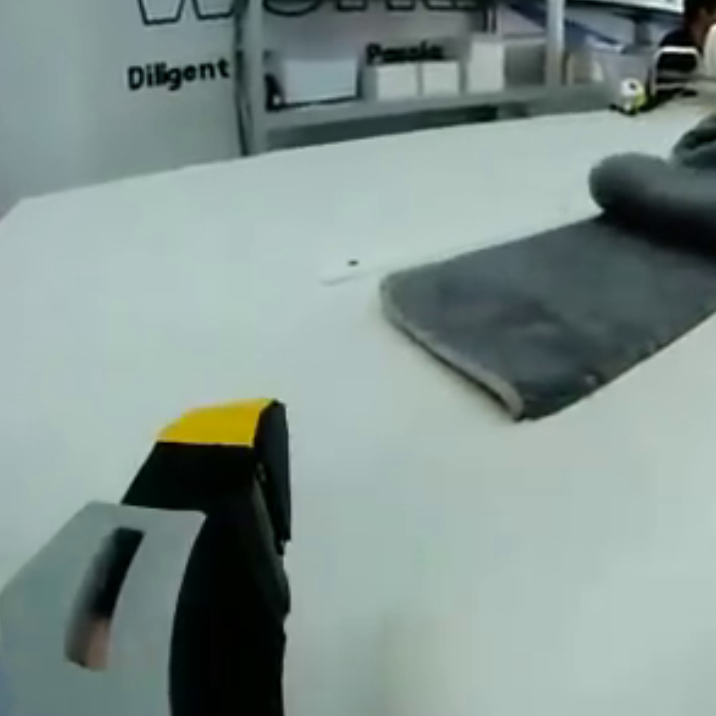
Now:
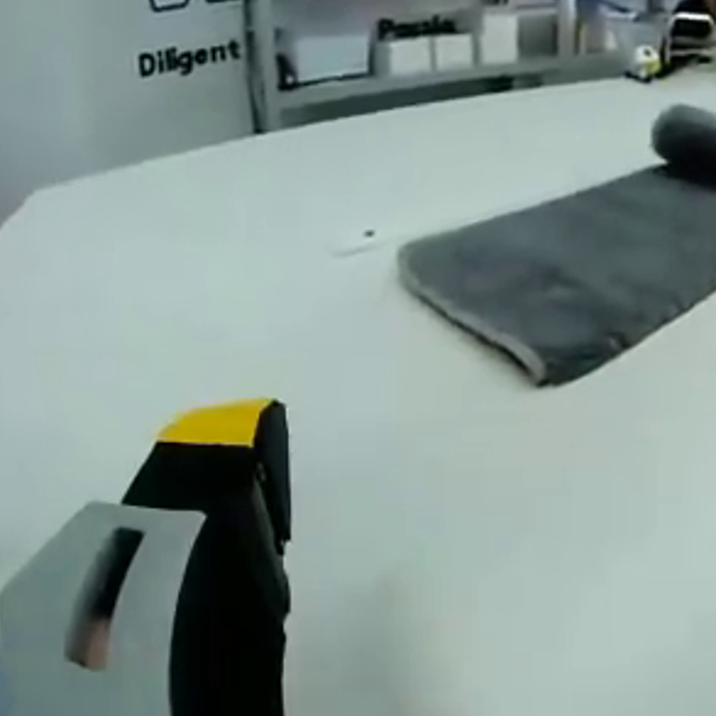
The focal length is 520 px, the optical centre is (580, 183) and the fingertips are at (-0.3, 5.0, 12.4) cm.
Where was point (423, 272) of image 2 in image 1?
[406, 304]
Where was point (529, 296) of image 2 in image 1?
[509, 331]
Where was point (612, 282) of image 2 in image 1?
[591, 318]
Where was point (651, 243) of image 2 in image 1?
[630, 279]
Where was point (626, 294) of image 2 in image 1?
[605, 330]
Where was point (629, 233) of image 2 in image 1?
[608, 269]
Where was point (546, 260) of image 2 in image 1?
[526, 294]
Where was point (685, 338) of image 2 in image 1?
[664, 373]
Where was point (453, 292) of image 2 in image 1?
[434, 324]
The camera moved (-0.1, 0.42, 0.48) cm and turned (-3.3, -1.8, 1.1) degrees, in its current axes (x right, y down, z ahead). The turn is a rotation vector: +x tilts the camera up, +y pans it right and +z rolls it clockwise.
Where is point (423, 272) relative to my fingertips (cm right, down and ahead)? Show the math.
Match in image 1: (406, 304)
Lens distortion: small
With the camera's turn undone = (406, 304) rotated by (3.3, 1.8, -1.1) degrees = (428, 275)
Disparity in x = 428 - 423 = 5 px, too small to triangulate
Depth by eye ≈ 30.9 cm
Right of the camera ≈ -9.8 cm
Down from the camera ≈ 5.6 cm
Offset = (right, down, depth) - fingertips = (-9.8, 5.6, 30.9) - (-0.3, 5.0, 12.4) = (-9.5, 0.6, 18.5) cm
Between the fingers? no
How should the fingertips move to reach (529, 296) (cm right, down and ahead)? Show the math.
Match in image 1: (509, 331)
Lens distortion: small
With the camera's turn undone = (509, 331) rotated by (3.3, 1.8, -1.1) degrees = (529, 300)
Disparity in y = 300 - 296 = 4 px, too small to triangulate
Depth by eye ≈ 28.4 cm
Right of the camera ≈ -2.9 cm
Down from the camera ≈ 6.3 cm
Offset = (right, down, depth) - fingertips = (-2.9, 6.3, 28.4) - (-0.3, 5.0, 12.4) = (-2.6, 1.3, 16.0) cm
Between the fingers? no
